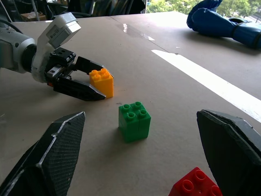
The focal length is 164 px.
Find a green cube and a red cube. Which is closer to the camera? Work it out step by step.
Green cube: pixel (135, 120), depth ≈ 18.6 cm
Red cube: pixel (194, 185), depth ≈ 12.5 cm
Compare the depths: 12.5 < 18.6
Answer: red cube
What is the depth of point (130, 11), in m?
1.02
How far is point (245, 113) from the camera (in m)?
0.25
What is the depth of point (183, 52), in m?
0.44
